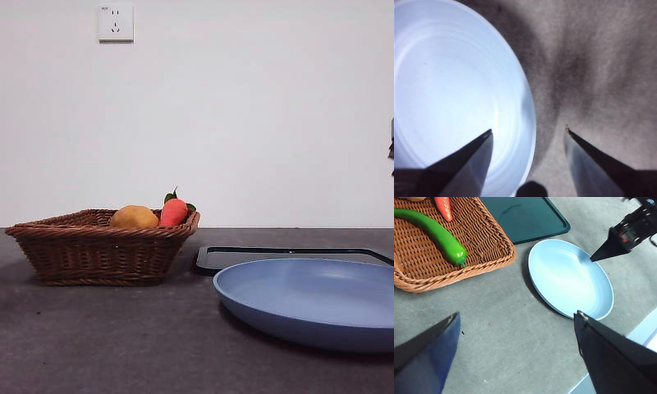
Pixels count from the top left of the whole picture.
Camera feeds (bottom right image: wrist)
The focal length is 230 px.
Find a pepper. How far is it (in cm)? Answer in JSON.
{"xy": [428, 231], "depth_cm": 38.0}
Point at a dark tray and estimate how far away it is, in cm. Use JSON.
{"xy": [522, 214], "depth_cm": 55.8}
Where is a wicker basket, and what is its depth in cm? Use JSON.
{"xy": [407, 260], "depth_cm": 35.4}
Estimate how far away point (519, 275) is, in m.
0.442
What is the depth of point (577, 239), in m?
0.599
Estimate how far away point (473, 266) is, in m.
0.325
